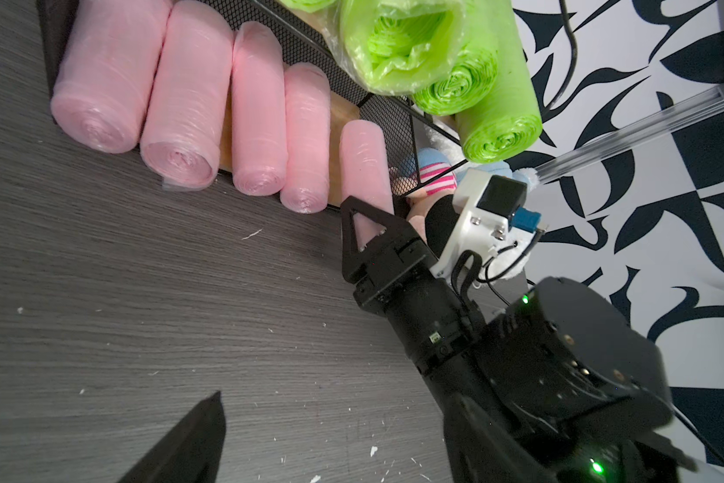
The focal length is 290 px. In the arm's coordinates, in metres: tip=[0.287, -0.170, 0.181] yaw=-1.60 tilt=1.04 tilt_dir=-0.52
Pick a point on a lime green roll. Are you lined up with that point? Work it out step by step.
Lime green roll: pixel (401, 37)
Where the gripper would land if lowered straight down: (191, 397)
Gap right in the picture: about 0.032 m
Gap up in the picture: about 0.176 m
Picture right, in the arm's axes = (cos(yaw), sin(yaw)) = (cos(-1.60), sin(-1.60)) = (-0.029, -1.000)
Picture up, in the arm's axes = (-sin(yaw), cos(yaw)) = (1.000, -0.029)
Move = gap right * picture right + gap up * picture up = 0.032 * (-0.029, -1.000) + 0.176 * (1.000, -0.029) = (0.175, -0.037) m
Goal = tip + move = (0.287, -0.170) + (0.175, -0.037) = (0.462, -0.207) m
Distance to move = sqrt(0.175^2 + (-0.037)^2) = 0.179 m
Lined up (within 0.02 m)? 0.179 >= 0.02, so no
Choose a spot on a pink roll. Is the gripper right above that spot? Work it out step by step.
Pink roll: pixel (258, 111)
Where the gripper would land if lowered straight down: (191, 397)
Gap right in the picture: about 0.002 m
Gap up in the picture: about 0.208 m
Picture right, in the arm's axes = (cos(yaw), sin(yaw)) = (cos(-1.60), sin(-1.60)) = (-0.029, -1.000)
Picture up, in the arm's axes = (-sin(yaw), cos(yaw)) = (1.000, -0.029)
Move = gap right * picture right + gap up * picture up = 0.002 * (-0.029, -1.000) + 0.208 * (1.000, -0.029) = (0.208, -0.008) m
Goal = tip + move = (0.287, -0.170) + (0.208, -0.008) = (0.495, -0.178) m
Distance to move = sqrt(0.208^2 + (-0.008)^2) = 0.208 m
Lined up (within 0.02 m)? 0.208 >= 0.02, so no
